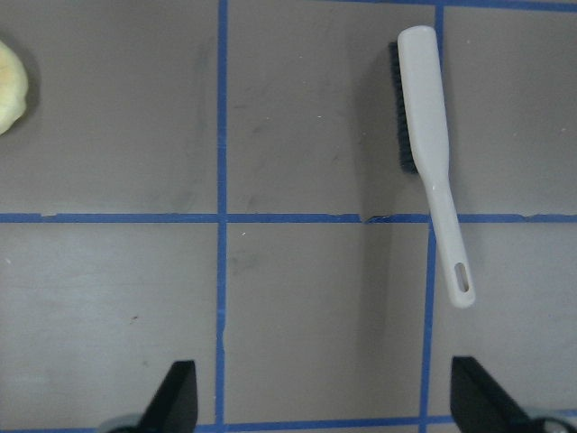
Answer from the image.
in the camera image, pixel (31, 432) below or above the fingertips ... below
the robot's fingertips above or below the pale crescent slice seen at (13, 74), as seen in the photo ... below
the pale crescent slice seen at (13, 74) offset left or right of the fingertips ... left: 11.2 inches
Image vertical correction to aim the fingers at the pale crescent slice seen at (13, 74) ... up
